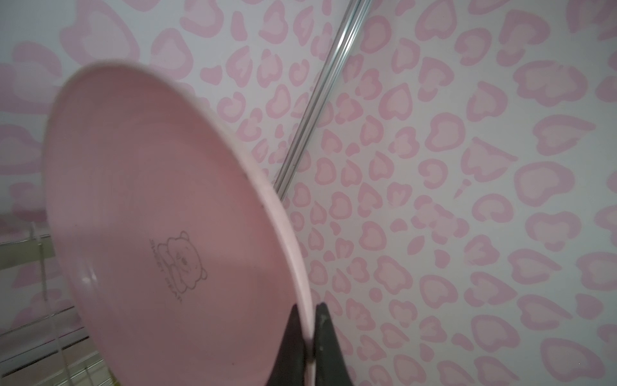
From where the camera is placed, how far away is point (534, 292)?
381 millimetres

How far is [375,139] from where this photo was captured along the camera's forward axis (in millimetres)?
510

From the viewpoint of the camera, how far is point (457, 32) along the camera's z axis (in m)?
0.406

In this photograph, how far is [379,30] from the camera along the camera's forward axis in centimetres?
47.8

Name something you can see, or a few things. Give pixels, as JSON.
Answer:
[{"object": "round pink plate", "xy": [150, 200]}]

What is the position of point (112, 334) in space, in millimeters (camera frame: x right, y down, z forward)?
(-139, 94, 154)

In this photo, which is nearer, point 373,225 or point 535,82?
point 535,82

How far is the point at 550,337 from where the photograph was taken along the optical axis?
1.225ft

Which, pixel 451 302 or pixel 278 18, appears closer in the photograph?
pixel 278 18

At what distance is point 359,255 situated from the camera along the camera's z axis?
563mm

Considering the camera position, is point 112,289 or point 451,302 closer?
point 112,289

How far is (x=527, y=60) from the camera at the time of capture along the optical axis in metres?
0.361

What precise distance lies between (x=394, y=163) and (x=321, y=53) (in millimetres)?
292

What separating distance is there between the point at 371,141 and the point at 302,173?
21.3 cm

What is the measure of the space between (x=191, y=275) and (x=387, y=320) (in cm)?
54.8

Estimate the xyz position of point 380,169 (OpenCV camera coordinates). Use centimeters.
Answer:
(17.4, -5.4, 51.0)

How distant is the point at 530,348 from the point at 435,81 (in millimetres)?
497

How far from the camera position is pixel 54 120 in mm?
106
